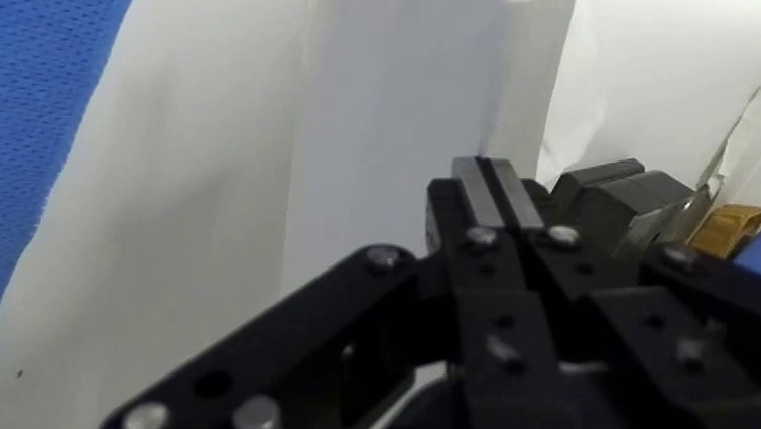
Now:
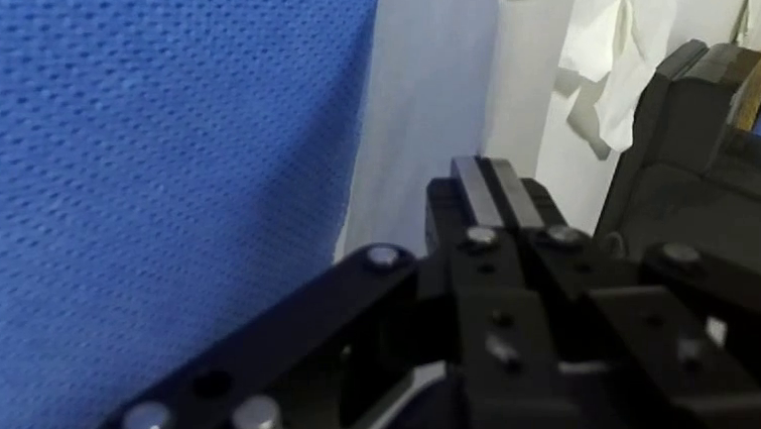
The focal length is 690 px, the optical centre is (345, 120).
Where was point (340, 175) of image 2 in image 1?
[55, 119]
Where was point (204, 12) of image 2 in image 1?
out of view
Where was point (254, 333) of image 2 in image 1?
on the gripper
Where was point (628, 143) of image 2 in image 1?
hidden
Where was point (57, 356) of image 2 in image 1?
out of view
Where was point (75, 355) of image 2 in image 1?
out of view
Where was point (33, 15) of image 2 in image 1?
out of view
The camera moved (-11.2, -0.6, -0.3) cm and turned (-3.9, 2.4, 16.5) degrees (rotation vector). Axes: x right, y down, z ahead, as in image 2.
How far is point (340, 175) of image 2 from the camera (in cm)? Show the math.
In image 1: (55, 119)
Lens distortion: small
With the camera's turn undone = (55, 119) rotated by (3.9, -2.4, -16.5) degrees = (26, 160)
Parallax in x = 26 − 340 = -314 px
Pixels from centre = 26 − 345 = -319 px
Depth = (focal length × move right − pixels from centre × move ahead) / parallax = (690 × (-11.2) − (-319) × (-0.3)) / (-314) = (-7728 − 95.7) / (-314) = -7823.7 / (-314) = 24.9 cm
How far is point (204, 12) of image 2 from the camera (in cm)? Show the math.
In image 1: out of view, so can't triangulate
Depth ≈ 16.8 cm
